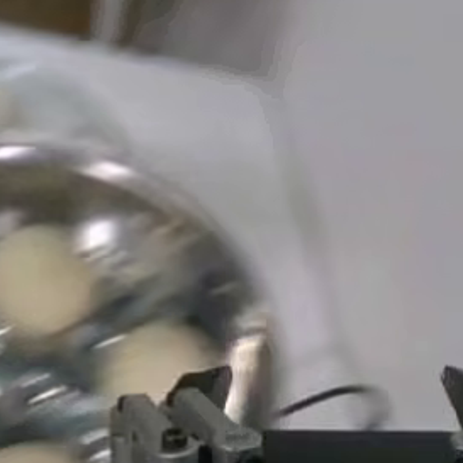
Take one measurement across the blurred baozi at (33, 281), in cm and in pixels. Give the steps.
Actual span: about 7.2 cm
Endpoints: (5, 236), (63, 328)
Span in the image = sqrt((63 - 5)^2 + (328 - 236)^2) = 109 px
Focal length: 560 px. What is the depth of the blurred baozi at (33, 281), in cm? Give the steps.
Depth = focal length * actual span / span in the image = 560 * 7.2 / 109 = 37.0 cm
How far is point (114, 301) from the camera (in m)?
0.416
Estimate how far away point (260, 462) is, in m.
0.146
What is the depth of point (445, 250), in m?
0.503
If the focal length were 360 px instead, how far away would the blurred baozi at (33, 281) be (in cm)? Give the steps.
Depth = focal length * actual span / span in the image = 360 * 7.2 / 109 = 23.8 cm
